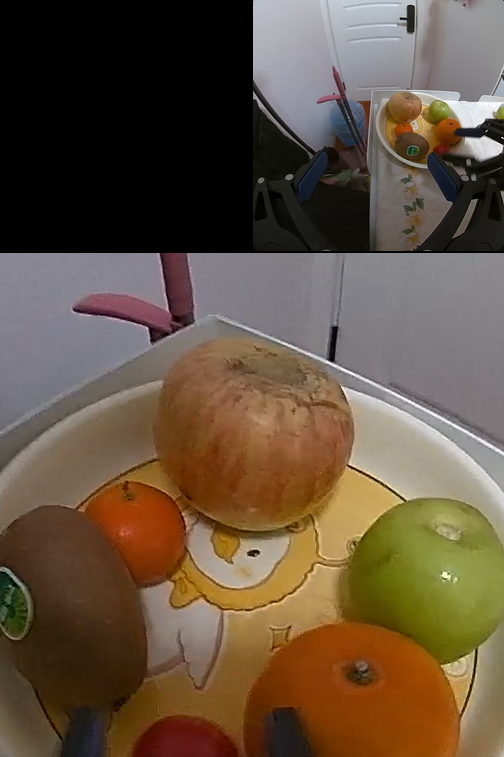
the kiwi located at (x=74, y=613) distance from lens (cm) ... 14.3
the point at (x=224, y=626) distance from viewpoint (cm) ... 18.8
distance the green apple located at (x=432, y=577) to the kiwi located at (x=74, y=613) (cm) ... 9.9
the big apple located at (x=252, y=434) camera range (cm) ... 17.2
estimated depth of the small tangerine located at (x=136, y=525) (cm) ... 17.9
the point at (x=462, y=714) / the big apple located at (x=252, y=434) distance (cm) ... 11.1
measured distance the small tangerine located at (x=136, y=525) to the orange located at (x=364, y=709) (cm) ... 9.4
